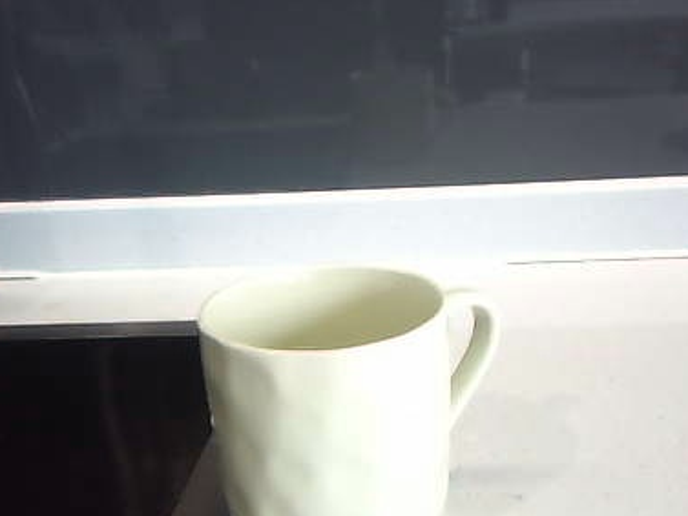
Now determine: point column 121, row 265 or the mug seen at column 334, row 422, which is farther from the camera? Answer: Point column 121, row 265, I'd say.
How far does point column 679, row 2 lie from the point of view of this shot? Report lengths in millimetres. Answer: That's 566 millimetres.
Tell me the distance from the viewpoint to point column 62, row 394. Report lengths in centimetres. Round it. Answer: I'd estimate 50 centimetres.
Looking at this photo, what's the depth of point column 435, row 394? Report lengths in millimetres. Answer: It's roughly 287 millimetres from the lens.
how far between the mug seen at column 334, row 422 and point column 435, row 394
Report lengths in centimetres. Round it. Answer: Roughly 4 centimetres.
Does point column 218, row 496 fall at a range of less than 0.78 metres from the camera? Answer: yes
